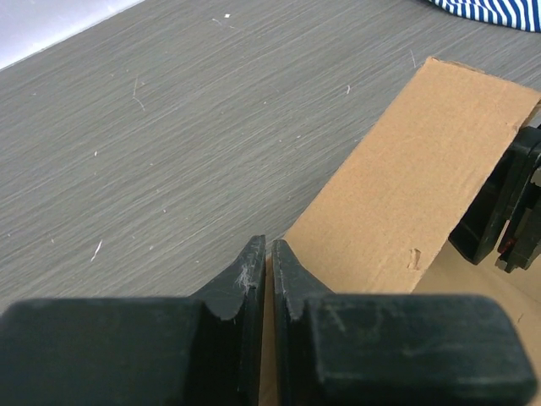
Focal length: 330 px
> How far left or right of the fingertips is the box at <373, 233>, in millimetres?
right by 48mm
